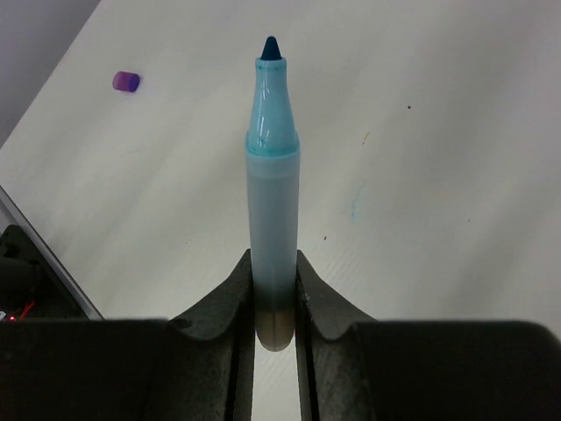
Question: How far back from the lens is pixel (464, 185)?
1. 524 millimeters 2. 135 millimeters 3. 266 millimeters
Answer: 3

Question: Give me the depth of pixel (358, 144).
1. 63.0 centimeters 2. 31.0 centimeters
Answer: 2

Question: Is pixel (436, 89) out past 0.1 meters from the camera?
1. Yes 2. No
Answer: 1

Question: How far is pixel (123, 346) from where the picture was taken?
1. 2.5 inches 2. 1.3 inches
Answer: 2

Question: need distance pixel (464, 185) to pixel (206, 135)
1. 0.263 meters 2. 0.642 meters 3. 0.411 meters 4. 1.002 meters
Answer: 1

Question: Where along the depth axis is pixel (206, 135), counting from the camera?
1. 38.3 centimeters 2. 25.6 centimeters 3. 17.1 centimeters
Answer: 1

